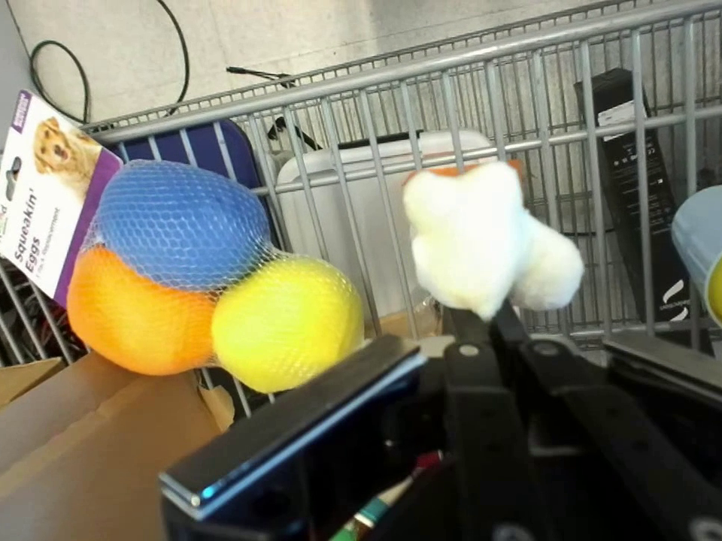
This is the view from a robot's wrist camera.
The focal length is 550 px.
Input: Please determine how far apart the spot at pixel [121, 46] and the spot at pixel [156, 469] are. Use centimeters.
Output: 92.1 centimeters
Input: As seen in the photo, which lies farther from the camera: the spot at pixel [595, 405] or the spot at pixel [73, 418]?
Output: The spot at pixel [73, 418]
Input: Work out how far the spot at pixel [265, 287] is from the camera's viewpoint. Use centimeters.
Output: 26.8 centimeters
Input: Are the camera and the spot at pixel [156, 469] separated by more than 10 centimeters? True or false?
Output: True
Input: Tell me how far into the scene the spot at pixel [183, 350] sits, measured from the camera. Use centimeters.
Output: 29.0 centimeters
Input: What's the range from the camera to the spot at pixel [15, 67] in centimeters?
Output: 105.1 centimeters
Input: What distance separates the spot at pixel [121, 46] from the camera in centimeters?
Output: 102.5 centimeters
Input: How distant is the spot at pixel [183, 350] from the spot at pixel [265, 287] in centimeters?
Output: 6.1 centimeters
